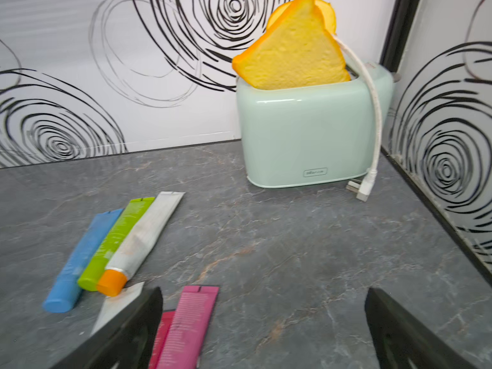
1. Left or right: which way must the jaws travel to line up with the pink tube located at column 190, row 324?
Left
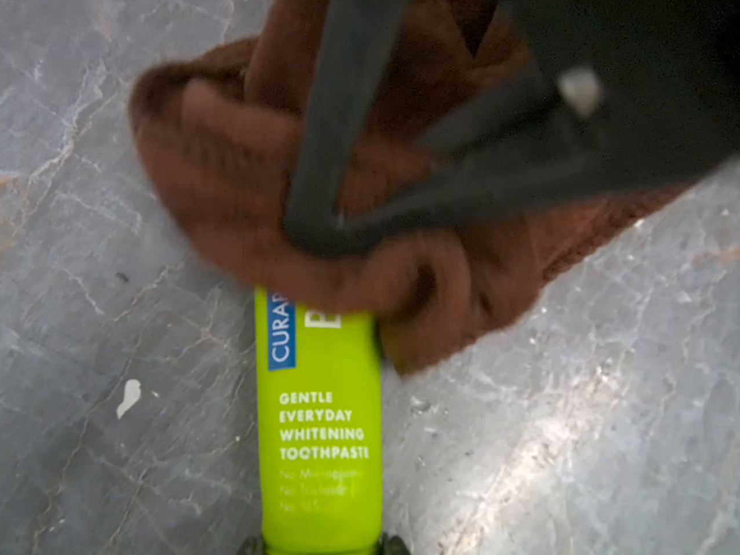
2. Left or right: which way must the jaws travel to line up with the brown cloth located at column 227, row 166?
Left
